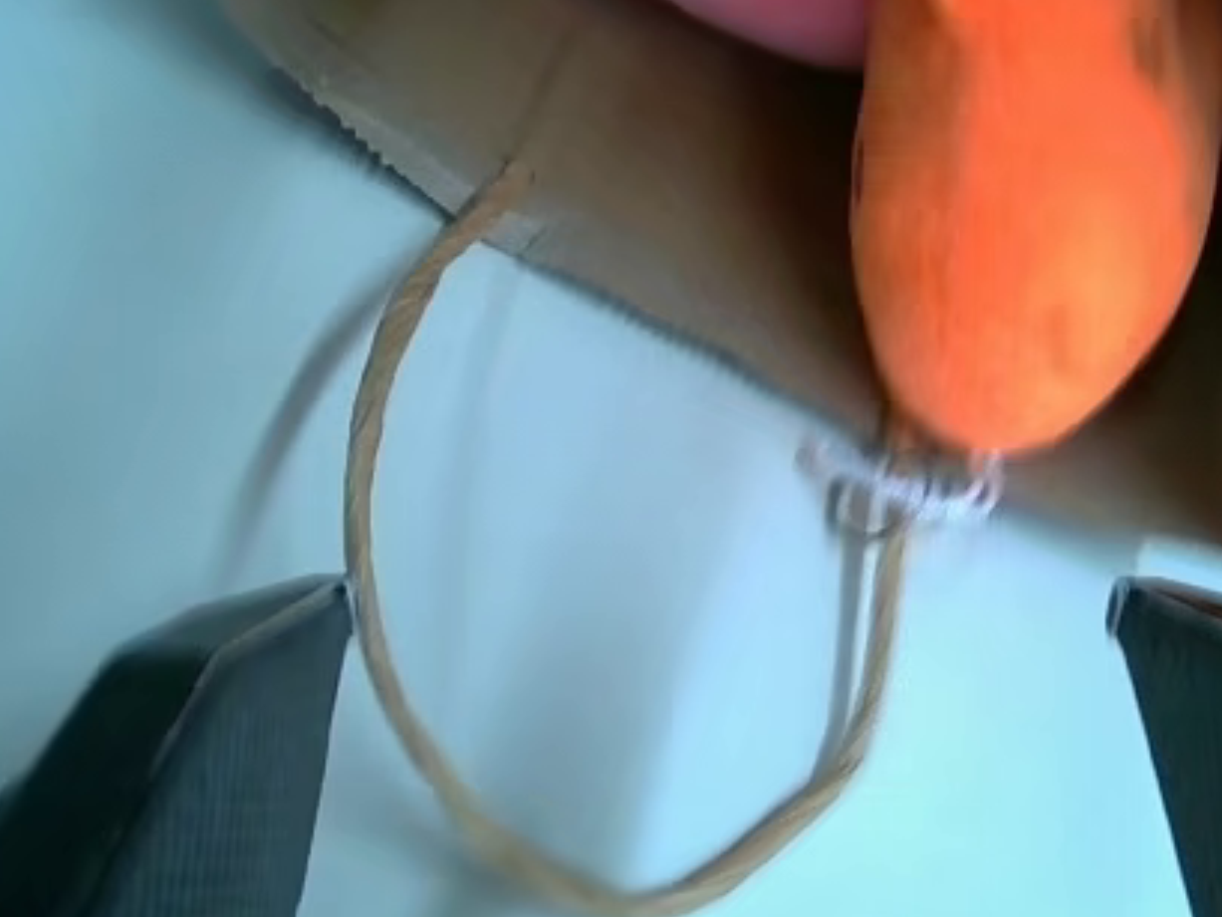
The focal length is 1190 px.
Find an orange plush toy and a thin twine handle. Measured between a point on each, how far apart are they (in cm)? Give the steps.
Orange plush toy: at (1047, 67), depth ≈ 15.2 cm
Thin twine handle: at (584, 894), depth ≈ 15.0 cm
Offset in the image plane ≈ 12.2 cm
Depth offset = 15.2 - 15.0 = 0.2 cm
Distance = √(offset in the image plane² + depth offset²) = √(12.2² + 0.2²) = 12.2 cm
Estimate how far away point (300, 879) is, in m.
0.09
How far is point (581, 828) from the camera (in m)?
0.15
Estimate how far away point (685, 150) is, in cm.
18.1
